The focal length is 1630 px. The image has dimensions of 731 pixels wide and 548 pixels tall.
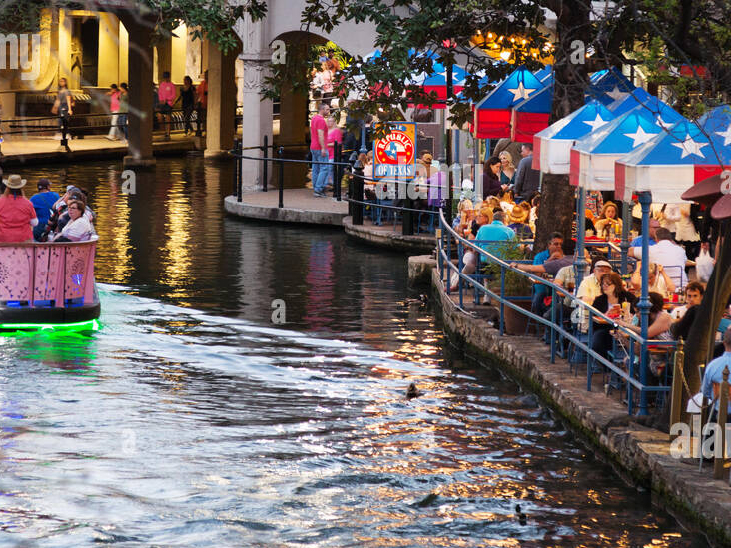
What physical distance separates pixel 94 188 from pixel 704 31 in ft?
79.6

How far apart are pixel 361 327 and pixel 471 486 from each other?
7.80 m

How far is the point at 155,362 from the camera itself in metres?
19.1

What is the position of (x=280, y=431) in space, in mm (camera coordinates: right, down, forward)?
(-822, 1522, 15865)

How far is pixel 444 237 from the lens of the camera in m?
24.3

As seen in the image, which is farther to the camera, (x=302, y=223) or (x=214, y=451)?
(x=302, y=223)

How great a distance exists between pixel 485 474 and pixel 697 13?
4.69 metres

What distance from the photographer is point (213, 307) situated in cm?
2287

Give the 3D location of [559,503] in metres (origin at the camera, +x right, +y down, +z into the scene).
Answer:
(1.62, 1.92, 13.64)

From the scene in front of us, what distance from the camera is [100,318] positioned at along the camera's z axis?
21.4 meters

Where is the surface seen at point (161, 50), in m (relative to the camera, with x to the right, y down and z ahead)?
(-6.80, -7.46, 54.56)

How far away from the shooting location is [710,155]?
14956mm

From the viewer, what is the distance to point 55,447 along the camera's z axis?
1499cm

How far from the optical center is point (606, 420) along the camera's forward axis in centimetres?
1507

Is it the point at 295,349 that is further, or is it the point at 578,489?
the point at 295,349

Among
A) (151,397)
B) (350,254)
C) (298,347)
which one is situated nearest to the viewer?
(151,397)

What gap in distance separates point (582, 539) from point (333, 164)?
882 inches

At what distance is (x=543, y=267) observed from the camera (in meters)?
19.8

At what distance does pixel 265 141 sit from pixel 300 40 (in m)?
3.15

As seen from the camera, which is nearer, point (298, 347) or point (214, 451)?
point (214, 451)

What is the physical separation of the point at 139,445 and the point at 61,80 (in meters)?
35.8

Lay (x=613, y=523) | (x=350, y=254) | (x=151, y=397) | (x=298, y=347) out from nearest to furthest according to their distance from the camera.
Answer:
1. (x=613, y=523)
2. (x=151, y=397)
3. (x=298, y=347)
4. (x=350, y=254)

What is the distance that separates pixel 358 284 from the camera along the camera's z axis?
25.3m
